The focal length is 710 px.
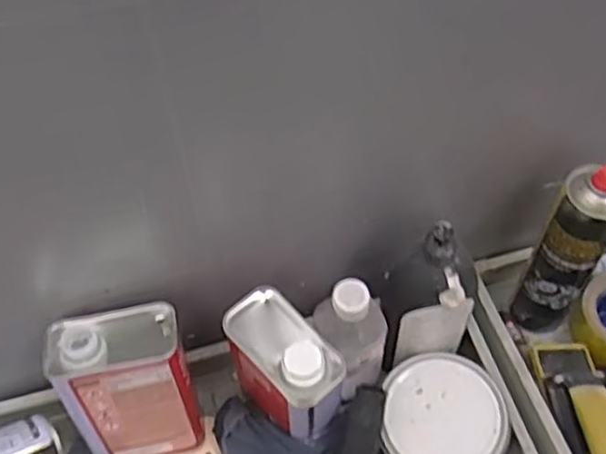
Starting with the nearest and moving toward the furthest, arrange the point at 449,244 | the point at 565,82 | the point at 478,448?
the point at 449,244, the point at 478,448, the point at 565,82

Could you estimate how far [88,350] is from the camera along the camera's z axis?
2.088 ft

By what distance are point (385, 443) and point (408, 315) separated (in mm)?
131

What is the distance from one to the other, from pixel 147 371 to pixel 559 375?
426 mm

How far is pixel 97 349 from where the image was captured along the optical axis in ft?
2.102

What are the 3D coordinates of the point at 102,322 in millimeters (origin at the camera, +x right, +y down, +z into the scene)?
(-187, 89, 663)

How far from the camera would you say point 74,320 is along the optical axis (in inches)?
25.90

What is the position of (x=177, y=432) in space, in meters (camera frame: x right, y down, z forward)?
(-0.127, 0.209, 0.721)

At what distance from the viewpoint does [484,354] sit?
765 millimetres

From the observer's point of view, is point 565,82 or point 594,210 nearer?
point 594,210

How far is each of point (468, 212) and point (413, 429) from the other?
0.246 metres

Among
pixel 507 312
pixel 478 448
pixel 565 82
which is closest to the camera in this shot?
pixel 478 448

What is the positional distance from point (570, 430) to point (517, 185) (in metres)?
0.258

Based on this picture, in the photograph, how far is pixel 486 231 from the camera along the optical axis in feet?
2.548

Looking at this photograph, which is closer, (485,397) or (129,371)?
(129,371)

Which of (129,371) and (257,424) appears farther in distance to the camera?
(257,424)

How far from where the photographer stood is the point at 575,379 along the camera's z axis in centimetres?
75.0

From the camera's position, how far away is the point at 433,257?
0.629 meters

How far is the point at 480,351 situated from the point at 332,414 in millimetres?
179

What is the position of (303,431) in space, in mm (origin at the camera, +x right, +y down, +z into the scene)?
(0, 203, 702)

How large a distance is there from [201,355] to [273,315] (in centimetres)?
14.8

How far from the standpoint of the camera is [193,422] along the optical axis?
2.415 feet

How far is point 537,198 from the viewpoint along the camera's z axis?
74.5 cm
